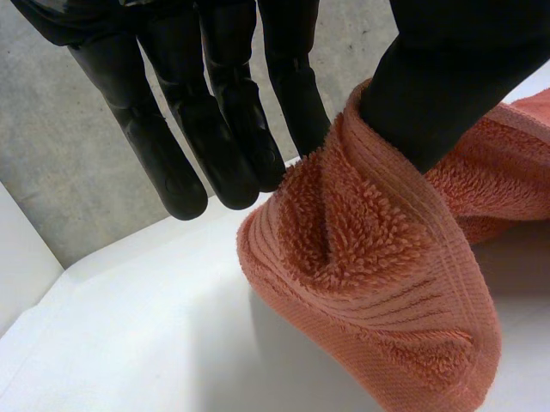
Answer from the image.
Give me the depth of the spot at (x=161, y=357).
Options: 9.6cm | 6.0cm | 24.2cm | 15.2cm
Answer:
24.2cm
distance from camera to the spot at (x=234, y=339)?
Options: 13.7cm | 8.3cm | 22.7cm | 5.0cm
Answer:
22.7cm
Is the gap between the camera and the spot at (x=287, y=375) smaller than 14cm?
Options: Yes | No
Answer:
No
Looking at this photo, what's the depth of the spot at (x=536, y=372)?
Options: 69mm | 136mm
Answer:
136mm
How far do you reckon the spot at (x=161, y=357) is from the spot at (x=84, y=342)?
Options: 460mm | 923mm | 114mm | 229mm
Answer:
114mm
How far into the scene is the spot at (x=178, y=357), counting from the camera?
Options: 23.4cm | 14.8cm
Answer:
23.4cm
